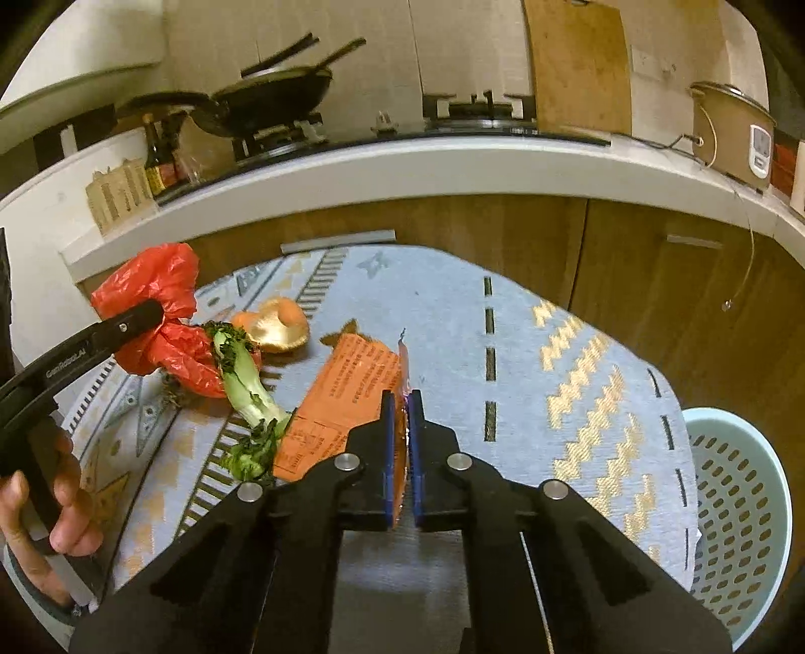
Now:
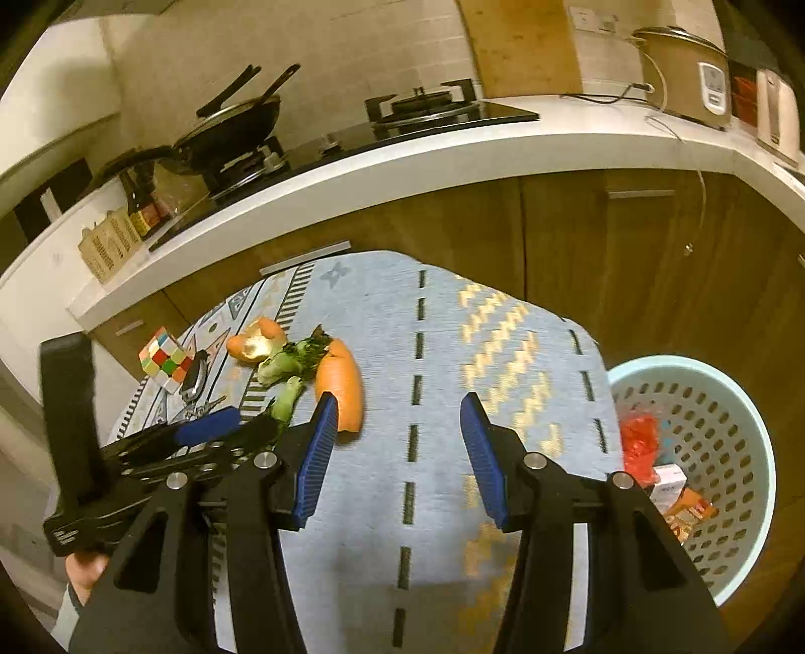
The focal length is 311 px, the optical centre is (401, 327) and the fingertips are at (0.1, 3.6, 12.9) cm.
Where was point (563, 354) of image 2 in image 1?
[646, 396]
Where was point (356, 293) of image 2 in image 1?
[402, 289]
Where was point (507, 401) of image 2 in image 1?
[600, 445]
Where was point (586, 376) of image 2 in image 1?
[666, 421]
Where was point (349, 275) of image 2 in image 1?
[392, 268]
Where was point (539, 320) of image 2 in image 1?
[618, 353]
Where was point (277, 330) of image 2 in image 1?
[299, 316]
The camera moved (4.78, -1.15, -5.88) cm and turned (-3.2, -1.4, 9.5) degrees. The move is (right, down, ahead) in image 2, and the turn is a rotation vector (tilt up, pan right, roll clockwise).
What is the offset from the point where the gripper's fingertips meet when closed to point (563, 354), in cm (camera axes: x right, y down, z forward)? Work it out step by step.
In image 1: (646, 396)
Lens distortion: too large to triangulate
Estimated depth ≈ 21.0 cm
Right of the camera ≈ 12.2 cm
Down from the camera ≈ 2.0 cm
Offset = (right, down, depth) - fingertips = (12.2, 2.0, 21.0) - (0.1, 3.6, 12.9) = (12.1, -1.6, 8.1) cm
Would the fingertips close on that exact spot? no
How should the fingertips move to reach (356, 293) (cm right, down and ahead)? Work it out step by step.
In image 1: (402, 289)
Lens distortion: small
Corrected for the turn = (402, 289) rotated by (3.2, 1.4, -9.5) degrees = (402, 271)
Disparity in x = 402 - 356 = 46 px
Pixels from centre = 402 - 401 = 1 px
Depth = (focal length · move right - pixels from centre · move ahead) / disparity = (311 · 4.78 - 1 · (-5.88)) / 46 = (1486.58 - (-5.88)) / 46 = 1492.46 / 46 = 32.4 cm
Right of the camera = (x - centre x) · depth / focal length = (356 - 401) · 32.4 / 311 = -4.7 cm
Down from the camera = (y - centre y) · depth / focal length = (293 - 327) · 32.4 / 311 = -3.5 cm
Offset = (right, down, depth) - fingertips = (-4.7, -3.5, 32.4) - (0.1, 3.6, 12.9) = (-4.8, -7.1, 19.5) cm
Would the fingertips close on that exact spot? no
